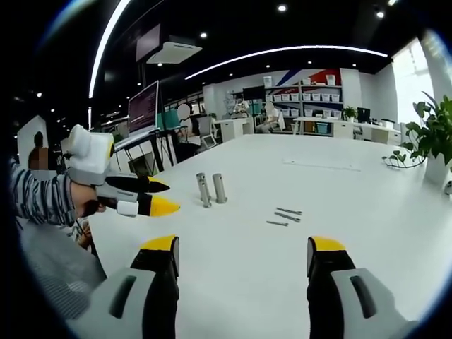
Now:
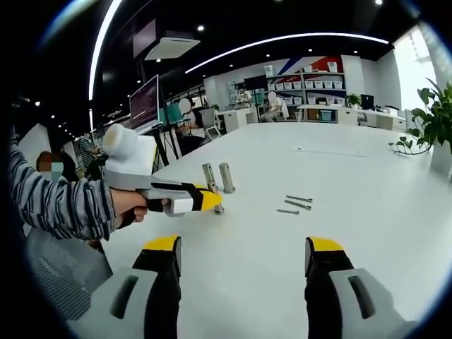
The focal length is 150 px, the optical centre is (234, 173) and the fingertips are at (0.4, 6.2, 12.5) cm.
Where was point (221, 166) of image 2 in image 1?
[214, 176]
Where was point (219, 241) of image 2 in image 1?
[211, 248]
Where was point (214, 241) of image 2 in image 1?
[206, 248]
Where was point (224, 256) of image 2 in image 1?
[215, 261]
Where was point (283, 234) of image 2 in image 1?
[272, 244]
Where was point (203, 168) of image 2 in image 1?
[197, 177]
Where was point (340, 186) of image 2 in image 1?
[330, 199]
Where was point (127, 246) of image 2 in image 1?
[117, 243]
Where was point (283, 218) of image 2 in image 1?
[272, 230]
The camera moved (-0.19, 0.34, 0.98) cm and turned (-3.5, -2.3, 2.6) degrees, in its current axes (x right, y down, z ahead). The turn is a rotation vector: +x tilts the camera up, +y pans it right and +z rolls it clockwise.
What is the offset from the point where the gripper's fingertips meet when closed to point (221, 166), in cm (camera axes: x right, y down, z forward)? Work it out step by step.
Same point in image 1: (214, 176)
Lens distortion: small
Without the rotation = (214, 176) rotated by (3.5, 2.3, -2.6) degrees = (220, 168)
Shift in y = 168 - 166 = 2 px, too small to triangulate
Estimated depth ≈ 30.2 cm
Right of the camera = (x - centre x) * depth / focal length = (221 - 234) * 30.2 / 150 = -2.6 cm
Down from the camera = (y - centre y) * depth / focal length = (166 - 173) * 30.2 / 150 = -1.4 cm
From the fingertips = (right, down, depth) - fingertips = (-2.6, -1.4, 30.2) - (0.4, 6.2, 12.5) = (-3.0, -7.6, 17.7) cm
Is that point where the fingertips would close? no
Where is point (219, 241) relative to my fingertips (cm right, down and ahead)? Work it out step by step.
Same point in image 1: (211, 248)
Lens distortion: small
Without the rotation = (211, 248) rotated by (3.5, 2.3, -2.6) degrees = (221, 237)
Shift in y = 237 - 241 = -4 px, too small to triangulate
Estimated depth ≈ 20.7 cm
Right of the camera ≈ -2.3 cm
Down from the camera ≈ 10.1 cm
From the fingertips = (right, down, depth) - fingertips = (-2.3, 10.1, 20.7) - (0.4, 6.2, 12.5) = (-2.7, 3.9, 8.2) cm
Is that point where the fingertips would close? no
